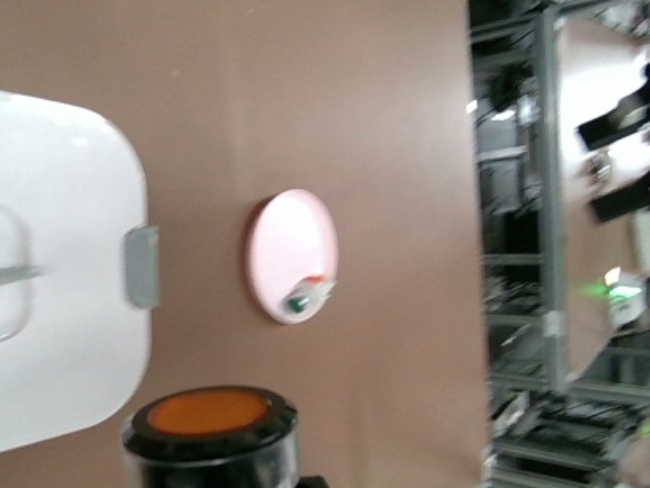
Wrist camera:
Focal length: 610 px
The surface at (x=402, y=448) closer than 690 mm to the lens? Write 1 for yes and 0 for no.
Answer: 0
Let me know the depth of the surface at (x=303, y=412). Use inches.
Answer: About 34.7 in from the camera.
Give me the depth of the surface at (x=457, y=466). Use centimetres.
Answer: I'd estimate 131.3 cm.
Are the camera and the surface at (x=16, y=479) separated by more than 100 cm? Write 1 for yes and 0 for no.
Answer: 0
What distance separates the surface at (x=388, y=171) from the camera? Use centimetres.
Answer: Somewhere near 108.3 cm.
